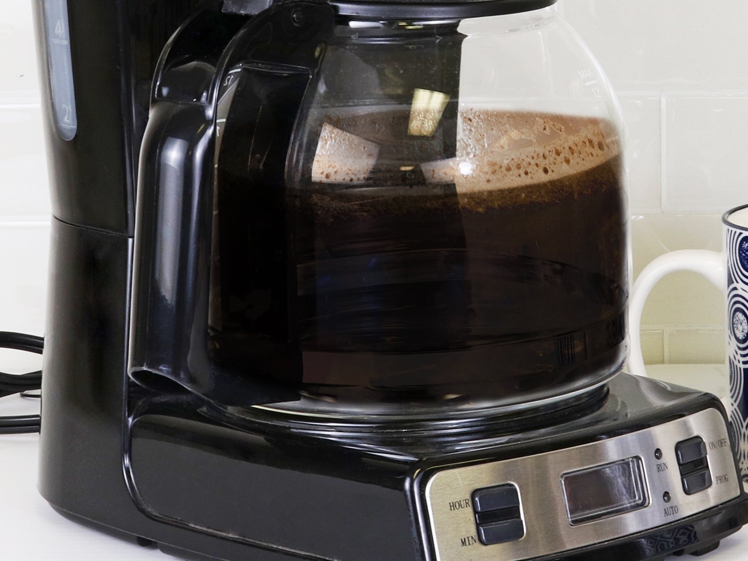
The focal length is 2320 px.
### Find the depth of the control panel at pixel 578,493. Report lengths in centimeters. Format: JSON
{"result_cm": 81}

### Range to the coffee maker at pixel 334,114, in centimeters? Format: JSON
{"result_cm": 81}

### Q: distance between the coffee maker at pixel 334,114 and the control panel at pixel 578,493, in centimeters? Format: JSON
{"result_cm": 16}

